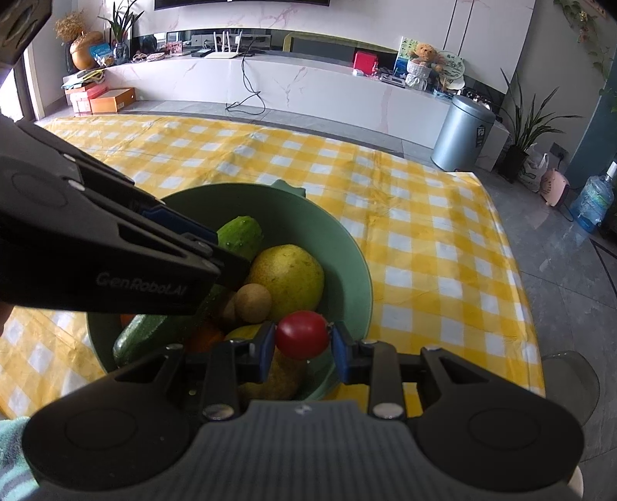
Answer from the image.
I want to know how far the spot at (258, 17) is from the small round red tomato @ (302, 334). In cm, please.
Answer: 197.1 cm
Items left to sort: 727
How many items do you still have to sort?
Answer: 727 items
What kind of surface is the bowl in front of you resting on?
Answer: The bowl is resting on a surface covered with a checkered cloth.
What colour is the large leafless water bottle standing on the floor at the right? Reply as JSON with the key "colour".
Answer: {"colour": "blue"}
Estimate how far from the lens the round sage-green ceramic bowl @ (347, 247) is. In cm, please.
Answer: 21.5 cm
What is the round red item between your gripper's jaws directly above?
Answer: the green bowl of produce
